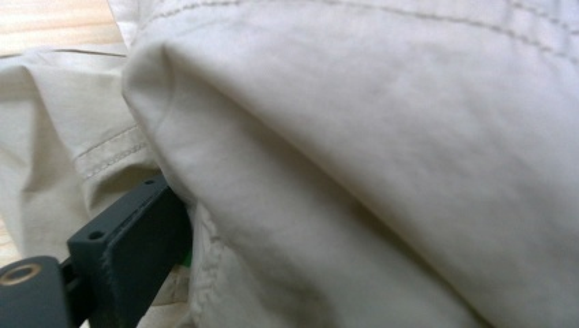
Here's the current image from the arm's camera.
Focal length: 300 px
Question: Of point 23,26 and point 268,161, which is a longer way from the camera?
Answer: Point 23,26

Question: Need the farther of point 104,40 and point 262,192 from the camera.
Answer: Point 104,40

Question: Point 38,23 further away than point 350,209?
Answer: Yep

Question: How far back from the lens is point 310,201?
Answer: 59 mm

